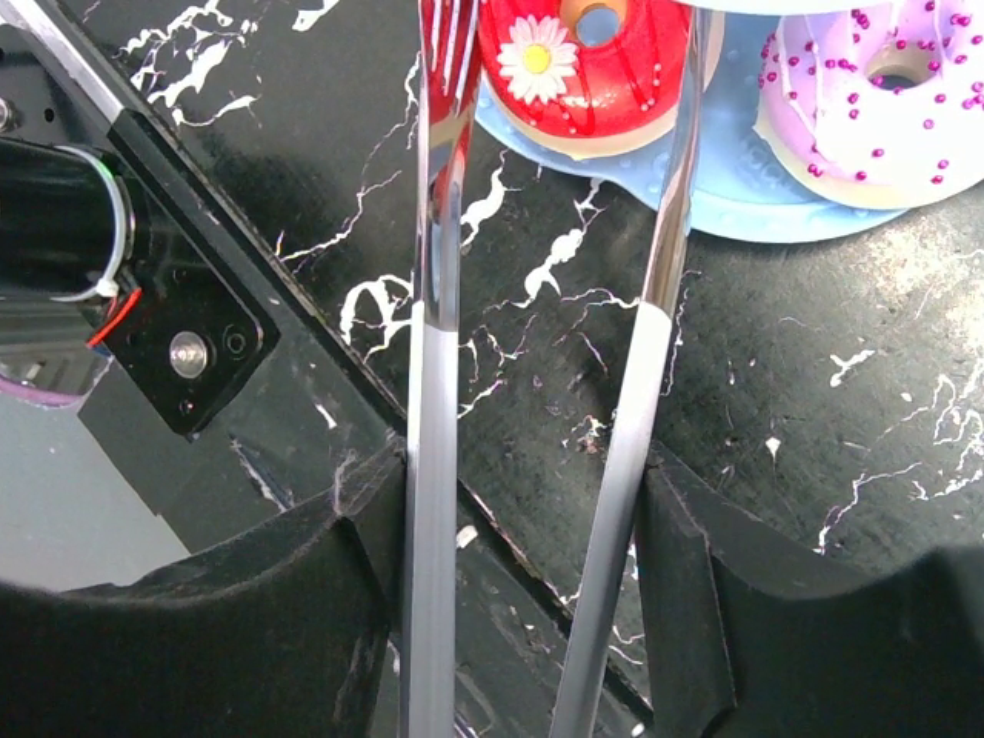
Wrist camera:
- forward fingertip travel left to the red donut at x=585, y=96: 8 centimeters
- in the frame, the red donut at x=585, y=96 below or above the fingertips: above
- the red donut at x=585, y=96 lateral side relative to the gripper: right
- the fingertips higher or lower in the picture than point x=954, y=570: higher
